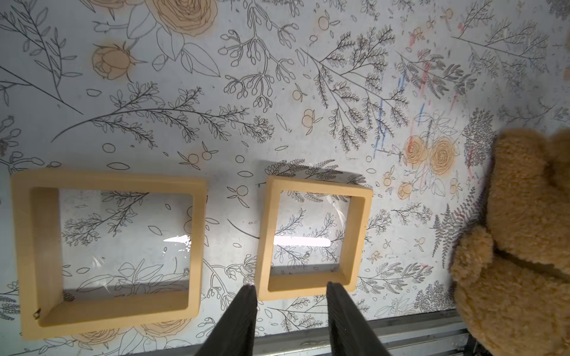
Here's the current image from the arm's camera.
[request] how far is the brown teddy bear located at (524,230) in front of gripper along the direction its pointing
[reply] The forward offset of the brown teddy bear located at (524,230) from the gripper's fingertips along the tool axis is 0.099 meters.
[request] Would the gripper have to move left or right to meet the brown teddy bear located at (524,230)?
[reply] In this image, the brown teddy bear located at (524,230) sits on the gripper's right.
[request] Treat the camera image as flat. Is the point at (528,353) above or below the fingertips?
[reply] The point at (528,353) appears below the fingertips in the camera image.
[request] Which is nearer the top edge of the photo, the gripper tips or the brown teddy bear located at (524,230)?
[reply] The brown teddy bear located at (524,230) is closer to the top edge than the gripper tips.
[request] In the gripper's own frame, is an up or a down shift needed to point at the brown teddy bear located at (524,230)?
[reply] For pointing at the brown teddy bear located at (524,230), the required vertical shift in the gripper's own frame is down.
